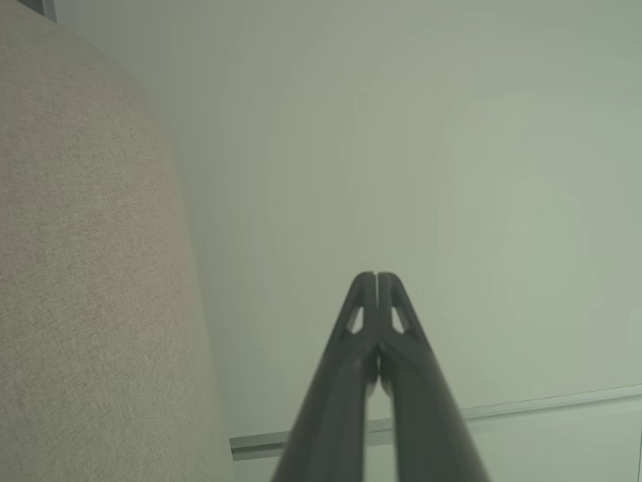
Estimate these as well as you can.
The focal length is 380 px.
Question: If I'm looking through this camera, how far away is the spot at (x=638, y=117) in centimeters?
Answer: 64.0

Question: Checking: how far is the spot at (x=85, y=66) from my camera right now in centimeters?
Answer: 33.2

Question: Estimate how far from the lens the spot at (x=62, y=274) is. (Unit: centimeters)
Answer: 25.2

Question: is the spot at (x=121, y=111) more distant from the lens than the spot at (x=374, y=263)
Return a boolean.
Answer: False

Question: how far the spot at (x=420, y=127) from the spot at (x=62, y=274)
(Unit: centimeters)
Answer: 60.6

Question: How far apart are the spot at (x=85, y=66) and the spot at (x=623, y=183) in real space, point to point in centimeters?
Answer: 85.0

Question: Along the viewing direction, how far away is the spot at (x=420, y=127) in centimeters?
Answer: 69.4

